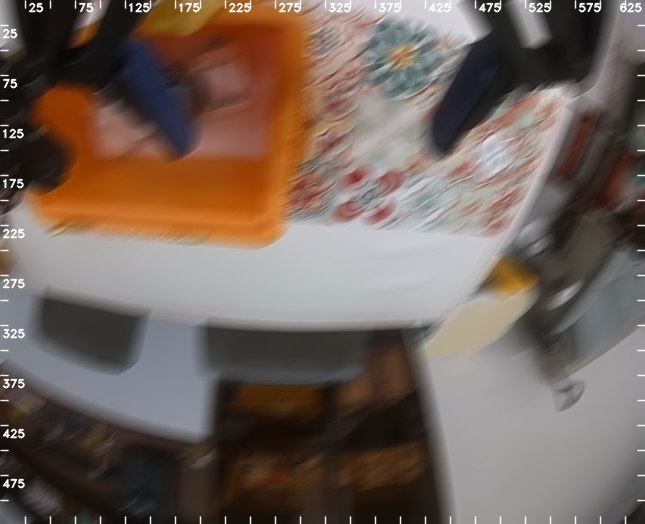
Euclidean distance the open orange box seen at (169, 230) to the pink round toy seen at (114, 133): 15.7 cm.
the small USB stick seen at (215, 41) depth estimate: 21.1 cm.
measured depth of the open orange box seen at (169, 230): 22.9 cm.
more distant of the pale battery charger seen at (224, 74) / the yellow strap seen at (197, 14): The pale battery charger.
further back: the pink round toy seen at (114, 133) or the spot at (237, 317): The spot at (237, 317).
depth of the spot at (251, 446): 120.5 cm.
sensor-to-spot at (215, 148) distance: 30.5 cm.
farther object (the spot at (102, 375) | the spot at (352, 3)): The spot at (102, 375).
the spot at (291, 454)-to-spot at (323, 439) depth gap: 38.7 cm.
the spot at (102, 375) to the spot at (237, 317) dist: 78.2 cm.
